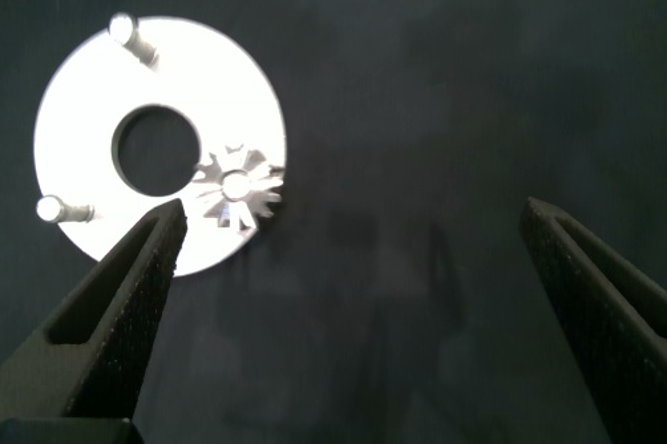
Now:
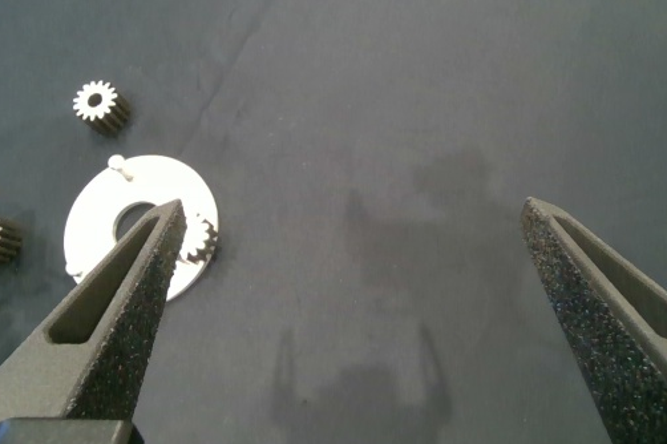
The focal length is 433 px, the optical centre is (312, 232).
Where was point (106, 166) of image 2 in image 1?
[104, 30]
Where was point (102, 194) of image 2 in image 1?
[96, 79]
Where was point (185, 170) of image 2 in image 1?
[236, 56]
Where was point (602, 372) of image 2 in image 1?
on the gripper
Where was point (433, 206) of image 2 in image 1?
[631, 195]
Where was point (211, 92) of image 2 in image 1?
out of view
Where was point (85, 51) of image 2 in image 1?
out of view
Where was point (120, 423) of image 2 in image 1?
on the gripper
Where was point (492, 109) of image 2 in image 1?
out of view
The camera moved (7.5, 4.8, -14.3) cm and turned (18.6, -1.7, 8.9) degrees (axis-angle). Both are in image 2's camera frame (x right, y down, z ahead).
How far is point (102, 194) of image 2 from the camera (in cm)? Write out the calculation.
Match in image 1: (96, 79)
Lens distortion: small
Corrected for the turn = (96, 79) rotated by (-18.6, 1.7, -8.9) degrees = (112, 258)
Shift in y = 258 - 194 = 64 px
Pixels from centre = 258 - 232 = 26 px
Depth = (focal length · move down - pixels from centre · move ahead) / shift = (433 · 4.8 - 26 · (-14.3)) / 64 = (2078.4 - (-371.8)) / 64 = 2450.2 / 64 = 38.3 cm
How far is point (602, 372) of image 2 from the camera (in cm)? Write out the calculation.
Match in image 1: it moves with the camera, so can't triangulate
Depth ≈ 8.8 cm
